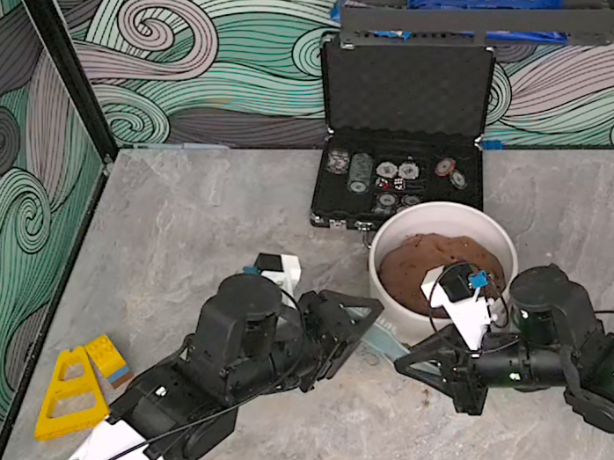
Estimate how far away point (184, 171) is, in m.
1.206
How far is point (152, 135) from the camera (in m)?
1.254
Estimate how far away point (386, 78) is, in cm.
111.3
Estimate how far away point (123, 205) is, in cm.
114.6
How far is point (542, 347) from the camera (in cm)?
60.0
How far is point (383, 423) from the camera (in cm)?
89.3
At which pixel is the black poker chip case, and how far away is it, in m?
(424, 107), 1.152 m
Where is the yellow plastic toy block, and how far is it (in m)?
(79, 372), 0.932 m
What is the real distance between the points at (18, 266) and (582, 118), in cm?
100.8
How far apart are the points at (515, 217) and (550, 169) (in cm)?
14.0
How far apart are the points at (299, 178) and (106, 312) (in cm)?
39.7
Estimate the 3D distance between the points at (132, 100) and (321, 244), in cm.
45.5
